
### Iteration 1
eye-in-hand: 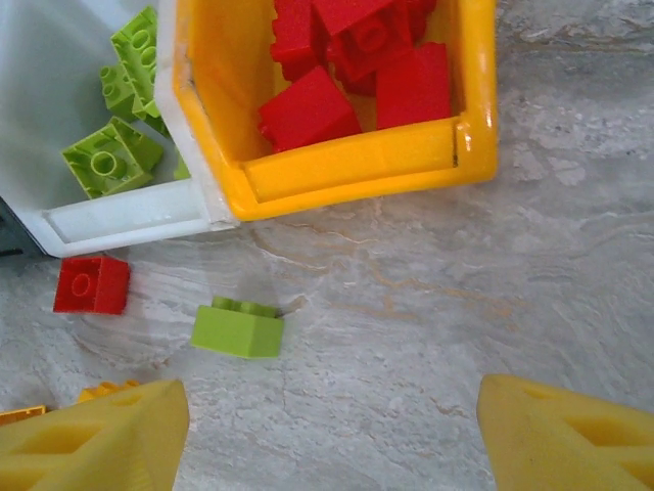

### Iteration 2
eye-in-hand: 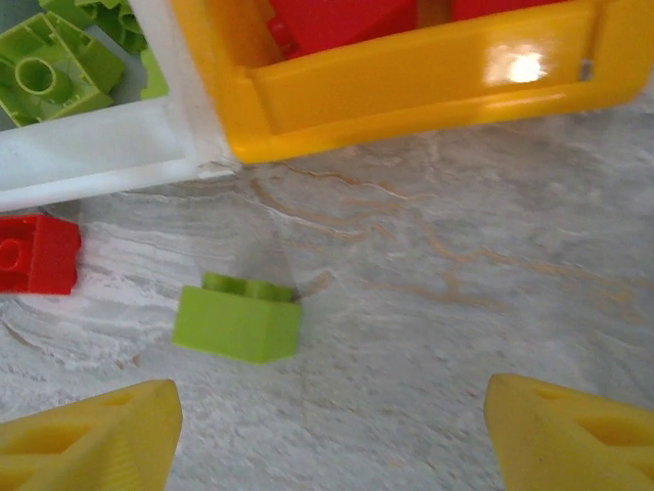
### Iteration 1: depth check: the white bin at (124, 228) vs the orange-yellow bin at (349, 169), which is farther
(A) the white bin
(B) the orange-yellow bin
A

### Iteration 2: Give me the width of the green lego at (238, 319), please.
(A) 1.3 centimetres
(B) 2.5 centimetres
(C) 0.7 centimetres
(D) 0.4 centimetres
B

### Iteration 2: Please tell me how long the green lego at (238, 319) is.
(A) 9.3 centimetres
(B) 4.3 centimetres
B

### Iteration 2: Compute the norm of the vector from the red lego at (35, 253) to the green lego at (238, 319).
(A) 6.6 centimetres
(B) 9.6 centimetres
B

